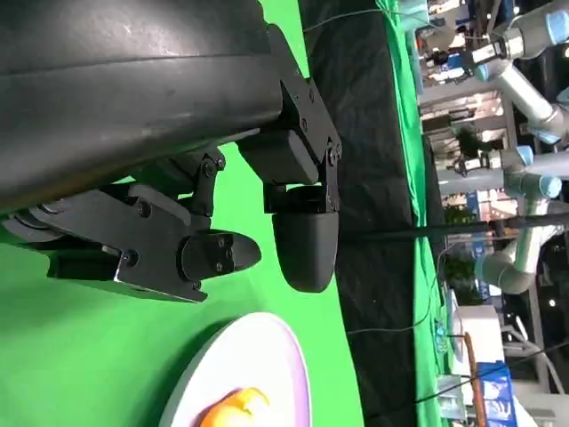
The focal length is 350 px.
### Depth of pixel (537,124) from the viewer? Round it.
~147 cm

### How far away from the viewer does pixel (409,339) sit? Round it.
~84 cm

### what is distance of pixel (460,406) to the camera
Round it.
~86 cm

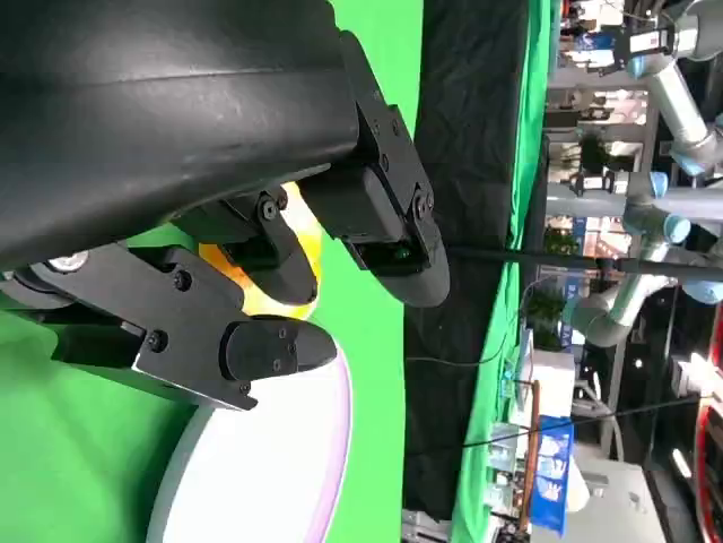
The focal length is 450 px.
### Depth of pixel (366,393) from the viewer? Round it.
~47 cm

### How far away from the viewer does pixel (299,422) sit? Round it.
~33 cm

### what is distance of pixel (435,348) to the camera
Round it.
~94 cm

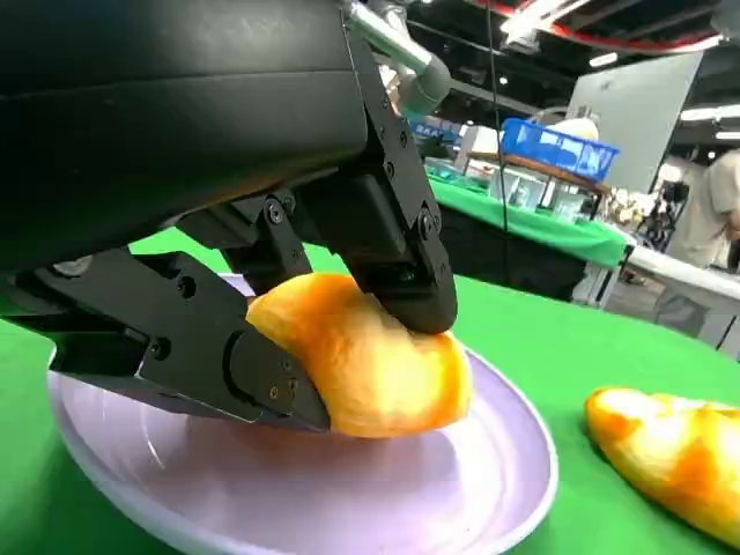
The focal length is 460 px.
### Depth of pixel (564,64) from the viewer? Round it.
~589 cm

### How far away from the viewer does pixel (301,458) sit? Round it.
~16 cm

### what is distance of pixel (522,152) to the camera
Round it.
~96 cm

